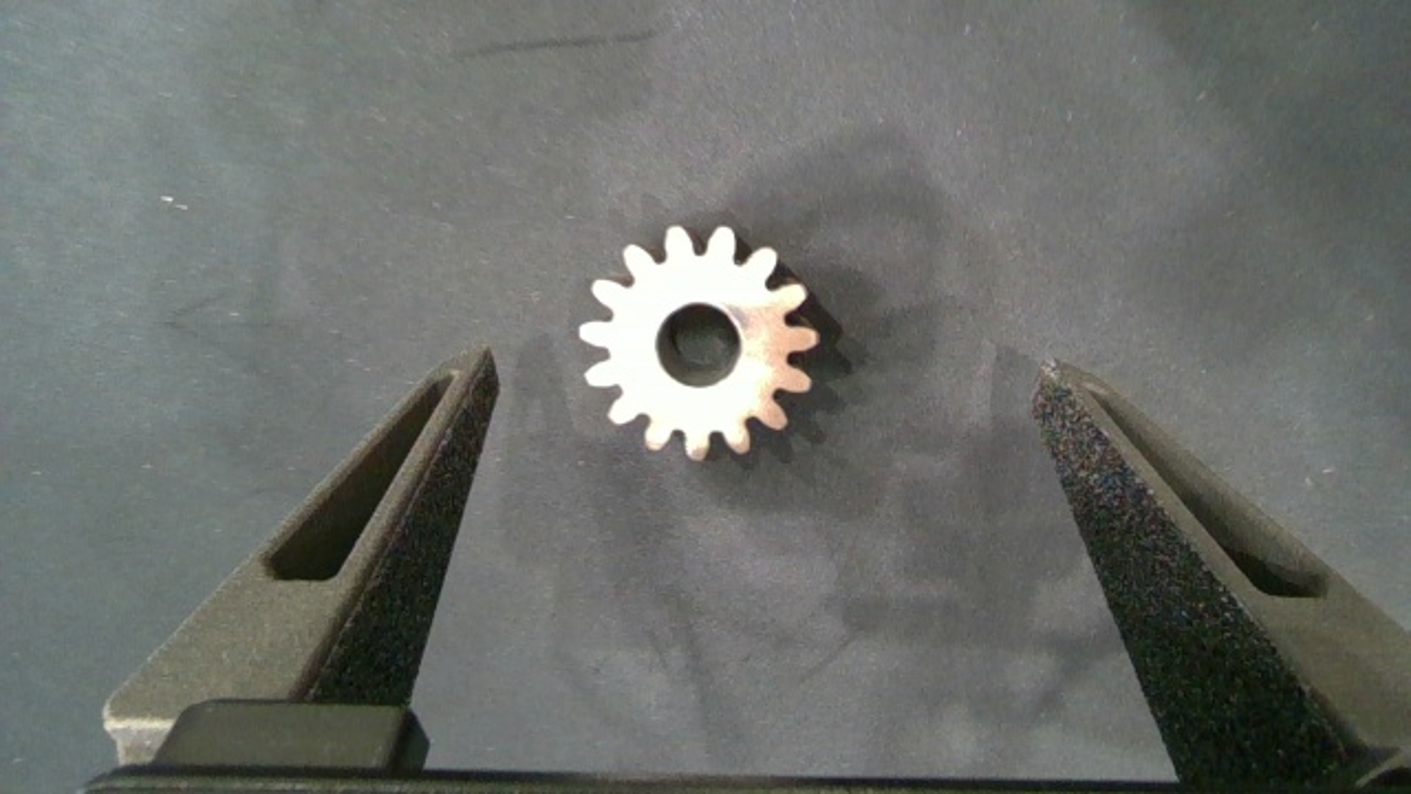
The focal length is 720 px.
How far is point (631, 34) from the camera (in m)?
0.139
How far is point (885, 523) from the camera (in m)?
0.160
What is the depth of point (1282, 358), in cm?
14.9
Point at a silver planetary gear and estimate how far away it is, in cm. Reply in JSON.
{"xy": [697, 296], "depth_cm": 12.5}
